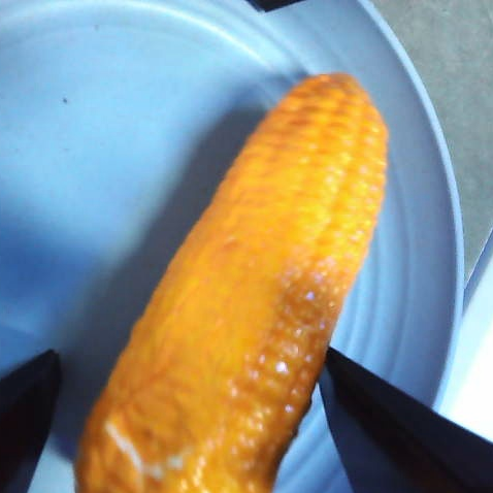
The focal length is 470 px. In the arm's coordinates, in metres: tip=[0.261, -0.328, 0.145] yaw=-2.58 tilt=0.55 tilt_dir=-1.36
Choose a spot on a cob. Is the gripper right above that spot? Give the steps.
Cob: at (191, 356)
Going straight down, the gripper lands at: (194, 360)
Gap right in the image: about -0.005 m
Gap up in the image: about 0.003 m
Image right, in the arm's axes = (cos(yaw), sin(yaw)) = (cos(-2.58), sin(-2.58)) = (-0.846, -0.533)
Image up, in the arm's axes = (-sin(yaw), cos(yaw)) = (0.533, -0.846)
Move = gap right * image right + gap up * image up = -0.005 * (-0.846, -0.533) + 0.003 * (0.533, -0.846) = (0.006, 0.000) m
Target = tip + move = (0.261, -0.328) + (0.006, 0.000) = (0.267, -0.328) m
Length of the move = sqrt(0.006^2 + 0.000^2) = 0.006 m
Lined up (within 0.02 m)? 0.006 < 0.02, so yes
